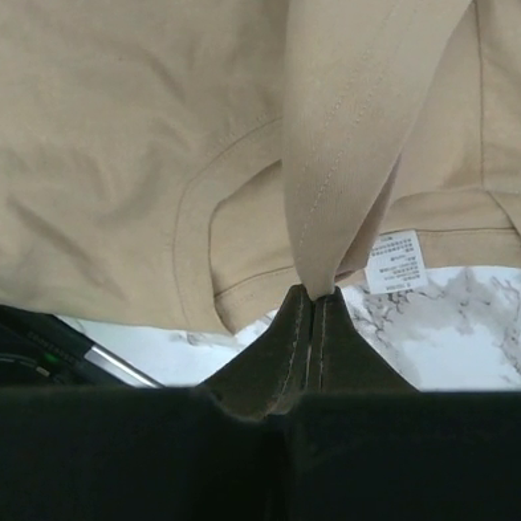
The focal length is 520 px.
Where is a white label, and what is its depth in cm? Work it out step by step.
Location: (398, 263)
Endpoints: (389, 233), (399, 291)
Span in the image = sqrt((399 - 389)^2 + (291 - 233)^2) = 59 px
Actual span ≈ 3.3 cm
Distance from the camera = focal length * actual span / span in the image = 520 * 3.3 / 59 = 29.1 cm
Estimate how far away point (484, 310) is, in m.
0.30
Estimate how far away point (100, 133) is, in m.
0.23
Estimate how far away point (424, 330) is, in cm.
30.4
